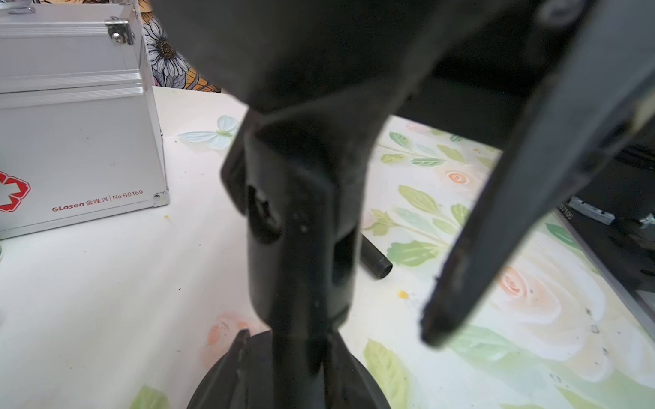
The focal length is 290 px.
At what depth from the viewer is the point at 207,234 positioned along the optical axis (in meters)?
0.266

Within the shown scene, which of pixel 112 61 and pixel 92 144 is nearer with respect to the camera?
pixel 112 61

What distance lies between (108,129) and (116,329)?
151 mm

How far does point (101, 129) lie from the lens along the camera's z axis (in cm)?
21.9

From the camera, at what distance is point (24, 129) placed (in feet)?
0.633

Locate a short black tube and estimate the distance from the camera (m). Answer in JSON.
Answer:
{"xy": [375, 261], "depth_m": 0.252}

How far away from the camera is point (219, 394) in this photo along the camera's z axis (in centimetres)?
6.8

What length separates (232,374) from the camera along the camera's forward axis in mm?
74

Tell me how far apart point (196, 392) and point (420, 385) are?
136mm

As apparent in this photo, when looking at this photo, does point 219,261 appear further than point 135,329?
Yes

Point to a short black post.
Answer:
(298, 246)

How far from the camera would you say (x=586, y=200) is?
34.1 cm

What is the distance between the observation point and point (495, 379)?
0.205 metres

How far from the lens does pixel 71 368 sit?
167 mm

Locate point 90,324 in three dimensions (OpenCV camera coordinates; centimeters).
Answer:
(-16.7, 7.9, 18.8)

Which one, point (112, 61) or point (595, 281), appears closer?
point (112, 61)

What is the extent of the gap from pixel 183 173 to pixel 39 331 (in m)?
0.199

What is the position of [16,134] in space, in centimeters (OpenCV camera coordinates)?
(-24.2, -5.0, 19.1)

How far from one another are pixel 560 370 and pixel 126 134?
36.2cm
